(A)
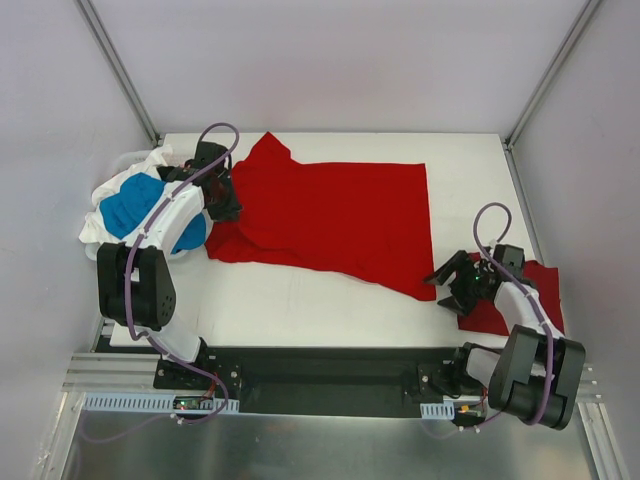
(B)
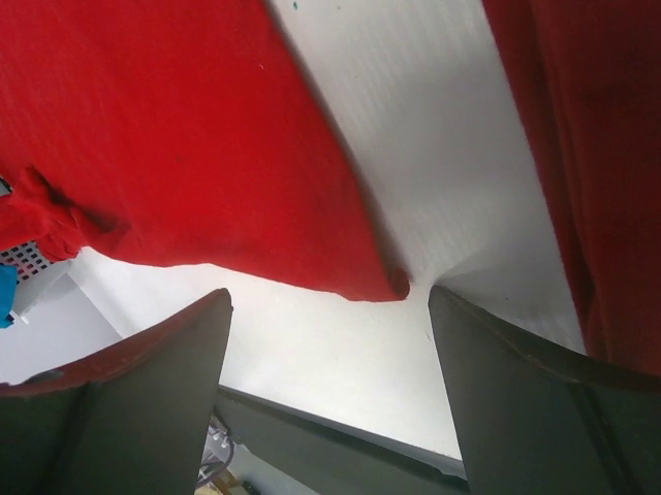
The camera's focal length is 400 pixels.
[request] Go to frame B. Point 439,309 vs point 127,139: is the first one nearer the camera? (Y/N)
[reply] Y
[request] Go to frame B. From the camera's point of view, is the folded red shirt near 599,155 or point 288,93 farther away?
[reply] Point 288,93
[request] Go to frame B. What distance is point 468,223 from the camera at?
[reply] Approx. 11.8 centimetres
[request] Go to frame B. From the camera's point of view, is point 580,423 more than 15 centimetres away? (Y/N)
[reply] N
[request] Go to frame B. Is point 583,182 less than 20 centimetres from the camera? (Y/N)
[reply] Y
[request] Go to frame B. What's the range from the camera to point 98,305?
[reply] Approx. 77.0 centimetres
